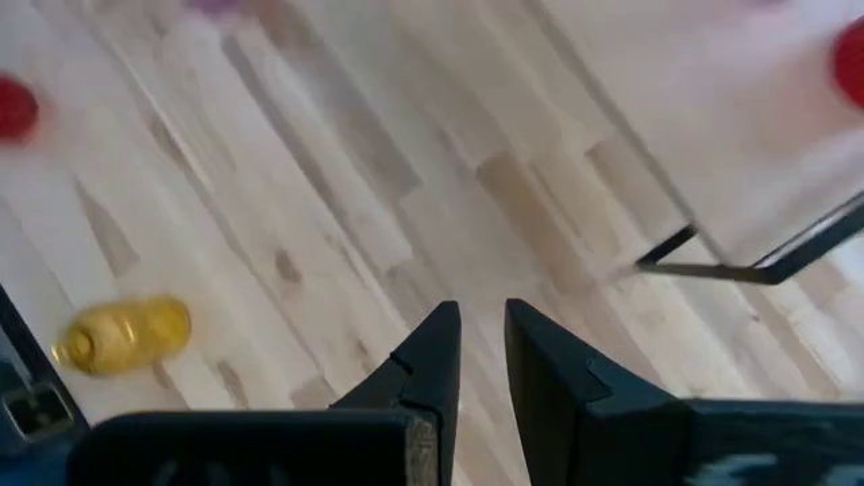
[request] Q: lateral offset of the yellow vase from the end effector's fingertips. I need it in m.
[reply] 0.26m to the left.
[request] Work out whether, in its camera frame, the gripper shifts up or down to point straight at the yellow vase.
[reply] Down.
[request] Work out how far the yellow vase is from the camera's viewpoint. I need it in m.
[reply] About 0.34m.
